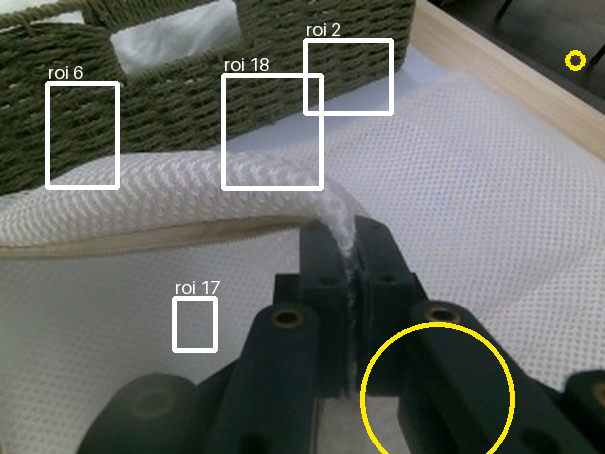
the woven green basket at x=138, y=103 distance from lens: 264 mm
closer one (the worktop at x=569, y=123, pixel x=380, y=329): pixel x=380, y=329
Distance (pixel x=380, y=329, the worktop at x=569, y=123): 368 mm
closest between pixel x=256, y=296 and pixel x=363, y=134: pixel x=256, y=296
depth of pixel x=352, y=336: 82 mm
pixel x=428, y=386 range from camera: 61 mm
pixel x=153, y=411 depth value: 52 mm
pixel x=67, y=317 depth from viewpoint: 225 mm
